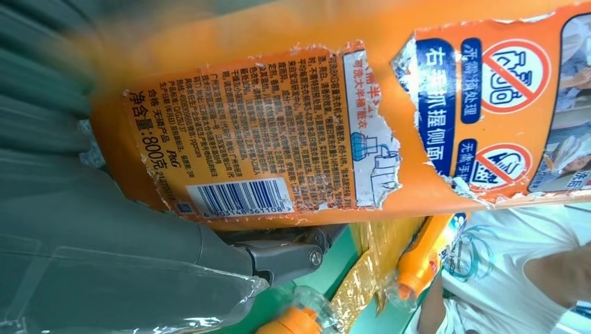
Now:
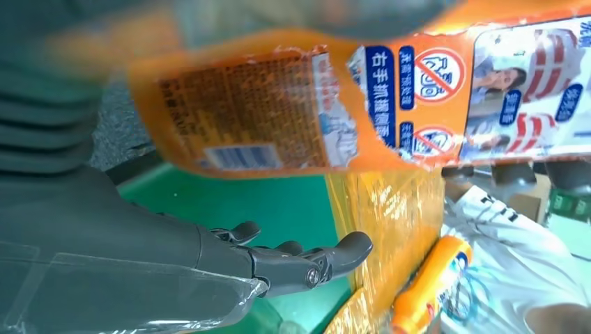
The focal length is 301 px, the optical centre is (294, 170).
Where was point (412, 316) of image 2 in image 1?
[416, 273]
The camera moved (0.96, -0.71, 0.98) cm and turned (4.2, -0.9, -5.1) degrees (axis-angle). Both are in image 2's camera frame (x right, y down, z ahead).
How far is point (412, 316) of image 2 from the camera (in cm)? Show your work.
Match in image 1: (416, 273)
Lens distortion: small
Without the rotation = (416, 273) rotated by (-4.2, 0.9, 5.1) degrees = (414, 310)
Parallax in y = 310 - 316 = -6 px, too small to triangulate
Depth by eye: about 55.9 cm
